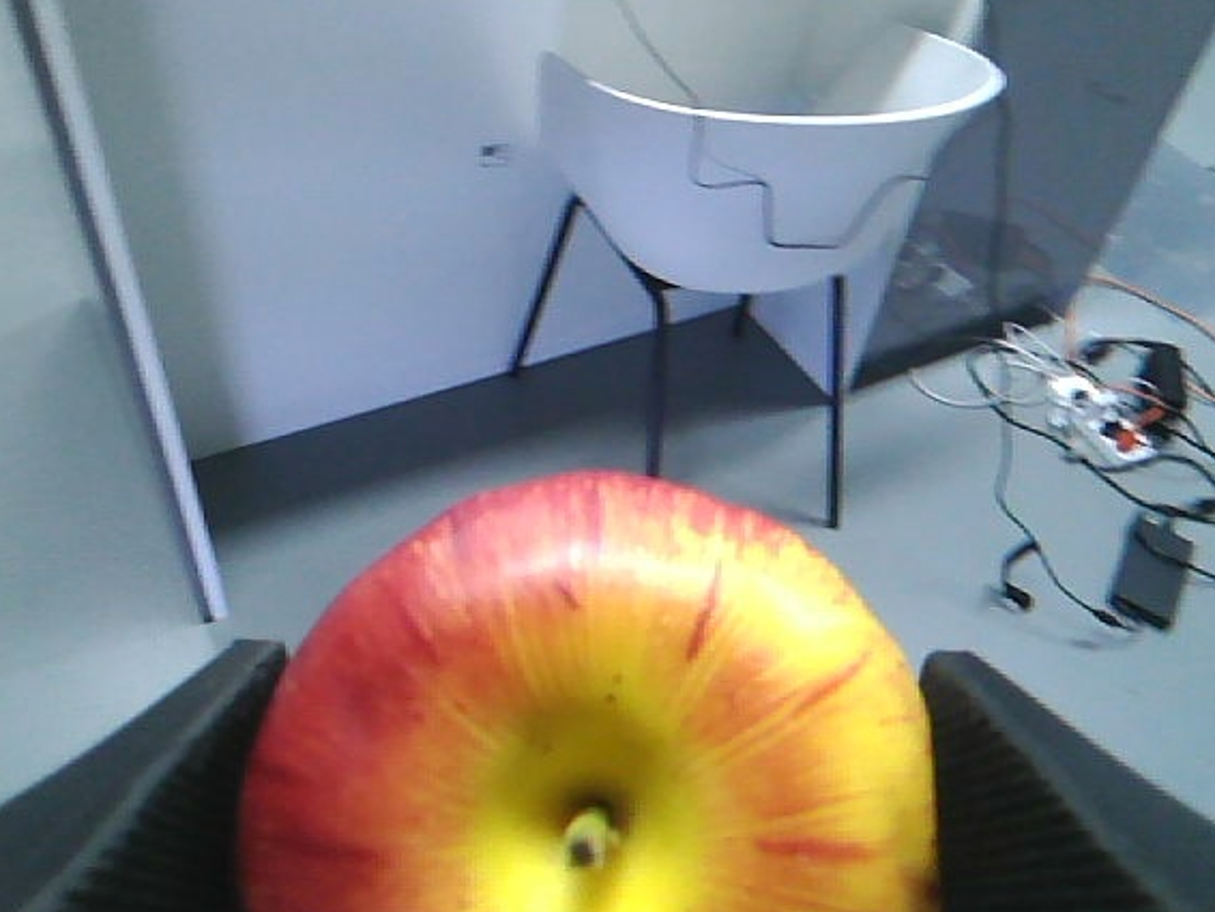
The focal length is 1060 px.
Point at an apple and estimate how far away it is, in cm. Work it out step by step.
Location: (595, 749)
Edges: (258, 739), (928, 739)
Span in the image = 928 − 258 = 670 px
Physical span ≈ 6.8 cm
Depth = focal length × physical span / span in the image = 1060 × 6.8 / 670 = 10.8 cm
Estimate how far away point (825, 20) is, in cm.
164.3
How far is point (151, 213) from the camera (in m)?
1.384
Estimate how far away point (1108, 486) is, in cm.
191.3
